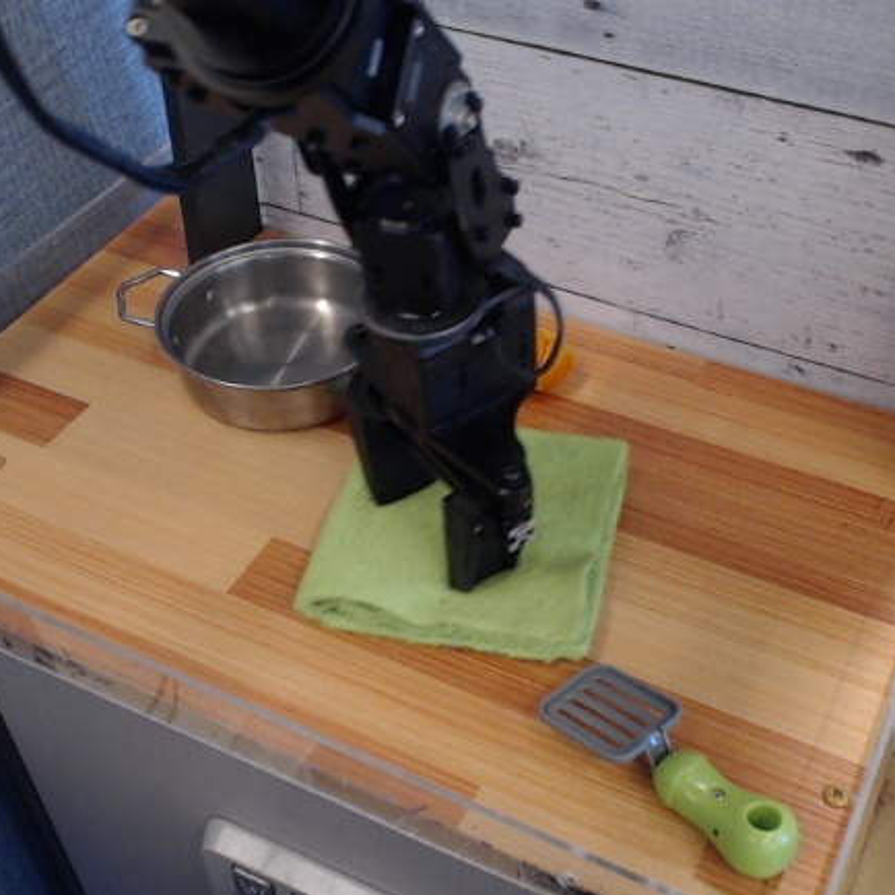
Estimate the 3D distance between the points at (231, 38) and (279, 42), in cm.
1.1
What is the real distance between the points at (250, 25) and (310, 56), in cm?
1.4
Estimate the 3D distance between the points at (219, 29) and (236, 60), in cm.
0.8
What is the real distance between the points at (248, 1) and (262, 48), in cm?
2.2
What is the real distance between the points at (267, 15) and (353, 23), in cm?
2.3
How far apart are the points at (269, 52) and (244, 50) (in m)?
0.006
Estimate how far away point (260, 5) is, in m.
0.245
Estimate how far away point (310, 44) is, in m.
0.263
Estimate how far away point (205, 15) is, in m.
0.262
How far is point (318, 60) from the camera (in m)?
0.269
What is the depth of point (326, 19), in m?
0.263
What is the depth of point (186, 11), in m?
0.263
